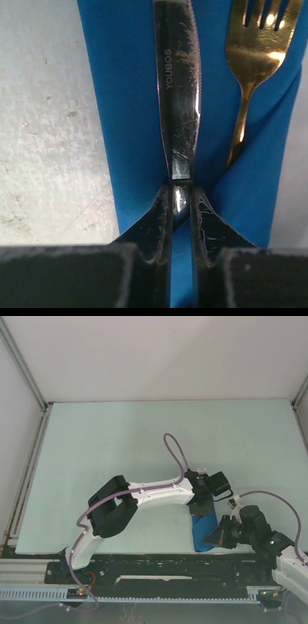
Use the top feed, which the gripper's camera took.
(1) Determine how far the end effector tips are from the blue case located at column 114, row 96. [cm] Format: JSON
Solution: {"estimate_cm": 5.9}
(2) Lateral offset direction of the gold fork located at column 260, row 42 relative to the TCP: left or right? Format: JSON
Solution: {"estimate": "right"}
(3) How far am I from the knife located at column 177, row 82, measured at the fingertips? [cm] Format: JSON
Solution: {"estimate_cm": 5.9}
